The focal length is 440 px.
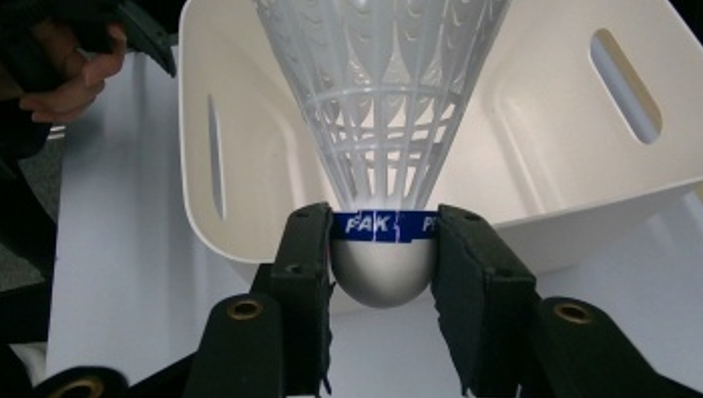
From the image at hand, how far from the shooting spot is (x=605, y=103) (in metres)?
0.293

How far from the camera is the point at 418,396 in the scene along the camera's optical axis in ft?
0.944

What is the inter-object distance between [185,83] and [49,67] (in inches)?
5.15

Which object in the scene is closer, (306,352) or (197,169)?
(306,352)

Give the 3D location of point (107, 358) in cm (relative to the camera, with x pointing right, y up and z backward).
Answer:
(-17.2, -11.3, -29.9)

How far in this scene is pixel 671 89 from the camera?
24.3 centimetres

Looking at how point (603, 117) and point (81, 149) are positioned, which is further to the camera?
point (81, 149)

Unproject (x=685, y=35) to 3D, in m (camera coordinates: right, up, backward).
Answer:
(0.174, 0.085, -0.233)

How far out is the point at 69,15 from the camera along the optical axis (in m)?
0.237

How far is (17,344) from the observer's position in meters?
0.423

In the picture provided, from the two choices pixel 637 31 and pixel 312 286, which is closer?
pixel 312 286

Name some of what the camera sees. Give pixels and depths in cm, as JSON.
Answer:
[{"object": "shuttlecock", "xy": [386, 87], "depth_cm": 7.8}]

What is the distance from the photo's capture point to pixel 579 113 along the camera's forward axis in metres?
0.318

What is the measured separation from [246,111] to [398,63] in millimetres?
261

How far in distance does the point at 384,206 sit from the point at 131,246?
312mm

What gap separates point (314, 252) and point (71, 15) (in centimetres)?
24.4

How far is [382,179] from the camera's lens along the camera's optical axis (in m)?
0.082

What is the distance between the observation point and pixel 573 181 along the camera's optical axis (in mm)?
329
